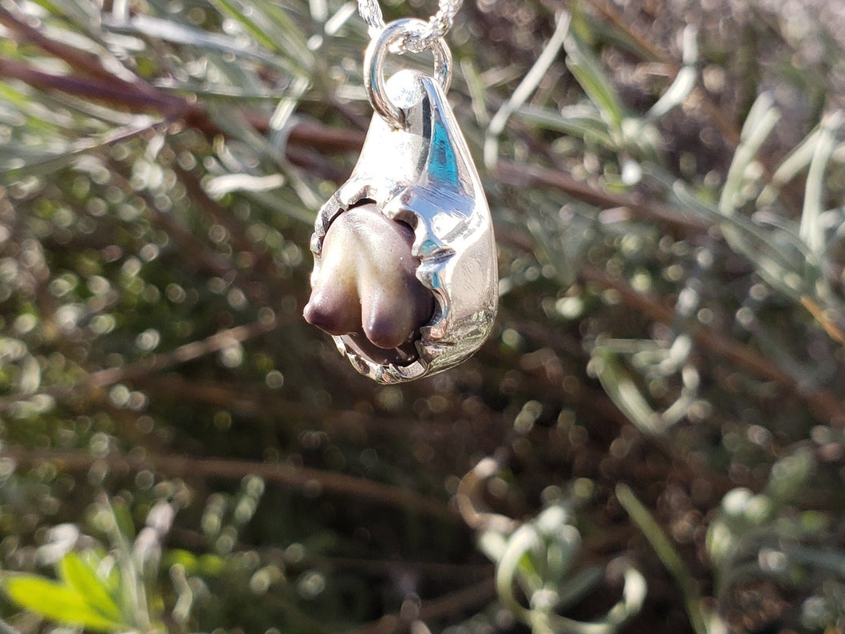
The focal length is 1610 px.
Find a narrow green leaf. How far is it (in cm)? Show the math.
Pixel: (57, 603)
Endpoints: (4, 581), (118, 627)
Apparent size = √((118 - 4)² + (627 - 581)²) = 123 px
True size ≈ 1.5 cm
Depth = focal length × true size / apparent size = 1610 × 1.5 / 123 = 19.6 cm
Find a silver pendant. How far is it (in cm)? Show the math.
Pixel: (424, 206)
Endpoints: (404, 19), (421, 375)
Apparent size = √((421 - 404)² + (375 - 19)²) = 356 px
True size ≈ 3.3 cm
Depth = focal length × true size / apparent size = 1610 × 3.3 / 356 = 14.9 cm
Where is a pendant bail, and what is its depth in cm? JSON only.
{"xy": [400, 43], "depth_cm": 15.7}
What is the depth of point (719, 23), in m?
0.25
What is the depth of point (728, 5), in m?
0.25
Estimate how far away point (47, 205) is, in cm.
26.6
